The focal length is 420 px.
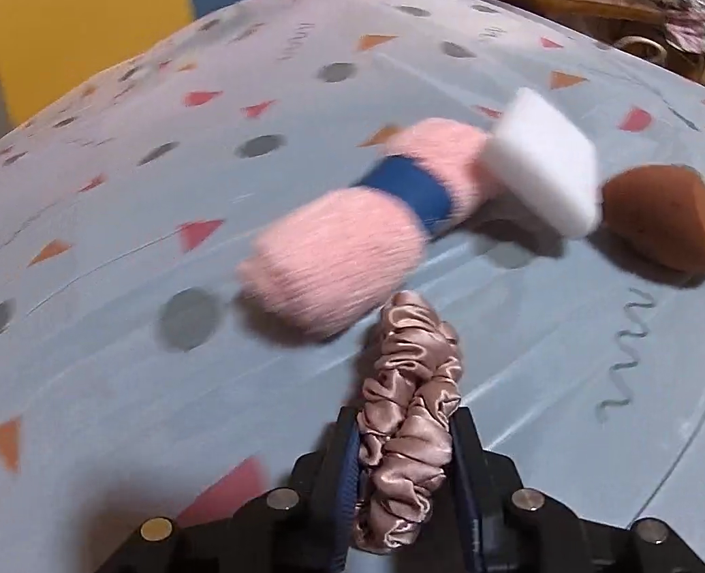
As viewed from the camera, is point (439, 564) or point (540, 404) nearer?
point (439, 564)

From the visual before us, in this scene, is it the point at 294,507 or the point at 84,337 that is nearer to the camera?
the point at 294,507

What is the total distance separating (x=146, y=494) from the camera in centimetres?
11.4

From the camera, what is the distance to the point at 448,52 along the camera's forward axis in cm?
29.4

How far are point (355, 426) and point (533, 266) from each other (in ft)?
0.350

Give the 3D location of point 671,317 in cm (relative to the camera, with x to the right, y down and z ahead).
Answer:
(13.3, 1.1, 13.9)

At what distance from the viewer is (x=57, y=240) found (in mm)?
222

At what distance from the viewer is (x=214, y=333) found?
157mm

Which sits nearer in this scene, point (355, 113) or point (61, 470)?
point (61, 470)

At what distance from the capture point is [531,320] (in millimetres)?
147

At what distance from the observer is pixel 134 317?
167 mm

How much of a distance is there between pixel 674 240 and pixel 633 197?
26mm

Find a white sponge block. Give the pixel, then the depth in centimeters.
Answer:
(543, 170), 15.1 centimeters

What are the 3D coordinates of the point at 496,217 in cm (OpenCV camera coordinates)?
(6.7, -3.3, 18.6)

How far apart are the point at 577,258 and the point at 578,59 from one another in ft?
0.916

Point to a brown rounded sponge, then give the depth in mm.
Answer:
(665,225), 140 mm

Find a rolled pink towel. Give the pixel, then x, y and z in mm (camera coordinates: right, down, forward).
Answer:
[345, 249], at (-2, -12, 135)

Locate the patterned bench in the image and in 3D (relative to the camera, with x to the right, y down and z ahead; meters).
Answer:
(73, 351), at (-0.127, 0.027, 0.157)

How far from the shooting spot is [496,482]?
8.0cm

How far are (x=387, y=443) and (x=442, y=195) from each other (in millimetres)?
100

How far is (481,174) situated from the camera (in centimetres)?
16.5
